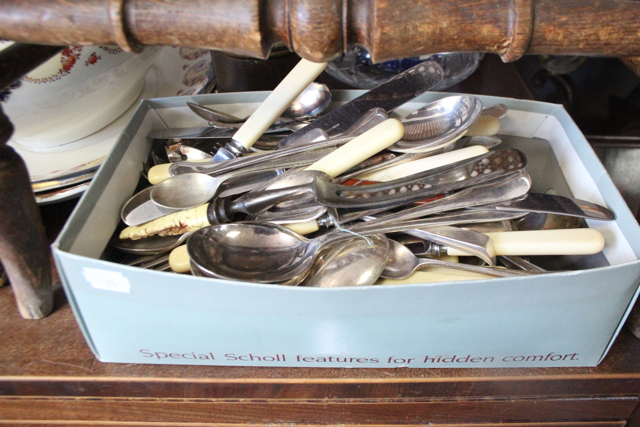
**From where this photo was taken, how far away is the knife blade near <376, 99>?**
406 millimeters

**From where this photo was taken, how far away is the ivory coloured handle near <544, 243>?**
337 millimeters

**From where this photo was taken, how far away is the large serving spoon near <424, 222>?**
352 millimeters

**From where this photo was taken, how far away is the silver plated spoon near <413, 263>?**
348 millimeters

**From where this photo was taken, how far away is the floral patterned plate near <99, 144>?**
451 millimeters

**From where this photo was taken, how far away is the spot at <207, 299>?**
311 millimeters

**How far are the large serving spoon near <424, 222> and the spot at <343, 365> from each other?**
98 millimeters

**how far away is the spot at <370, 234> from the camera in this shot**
351 millimeters

